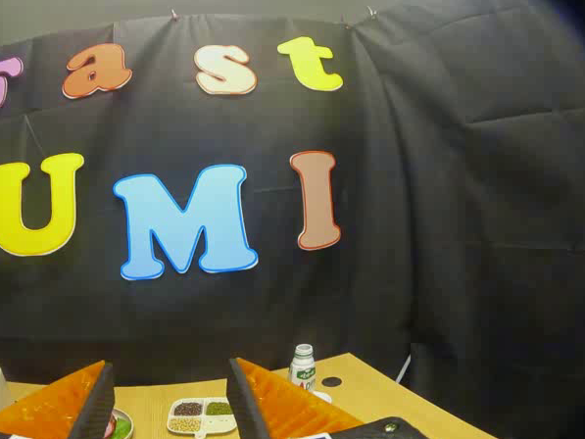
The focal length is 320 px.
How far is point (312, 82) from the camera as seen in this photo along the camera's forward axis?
88.4 centimetres

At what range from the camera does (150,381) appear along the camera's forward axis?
0.679 meters

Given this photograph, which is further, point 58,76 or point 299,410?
point 58,76

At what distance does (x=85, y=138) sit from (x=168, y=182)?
24.7cm

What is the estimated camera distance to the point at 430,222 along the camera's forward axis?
932 mm

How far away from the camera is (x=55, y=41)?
60.2cm

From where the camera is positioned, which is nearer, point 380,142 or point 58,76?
point 58,76

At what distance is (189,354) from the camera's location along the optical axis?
0.725 m

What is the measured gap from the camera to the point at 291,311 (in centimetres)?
83.8

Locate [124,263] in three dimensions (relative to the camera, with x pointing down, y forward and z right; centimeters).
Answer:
(11.8, 66.9, -38.6)

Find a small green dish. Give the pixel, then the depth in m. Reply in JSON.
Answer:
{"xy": [117, 431], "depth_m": 0.396}

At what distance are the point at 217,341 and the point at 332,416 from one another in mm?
748

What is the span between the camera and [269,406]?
0.329ft

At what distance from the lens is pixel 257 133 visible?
2.651 feet

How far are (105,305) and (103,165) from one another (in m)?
0.397

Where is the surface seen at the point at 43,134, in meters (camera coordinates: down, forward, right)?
(-0.263, 0.595, -0.589)

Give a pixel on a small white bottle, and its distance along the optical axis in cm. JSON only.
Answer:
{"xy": [303, 365], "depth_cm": 64.4}

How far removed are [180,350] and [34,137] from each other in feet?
2.433

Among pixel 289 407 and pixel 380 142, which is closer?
pixel 289 407
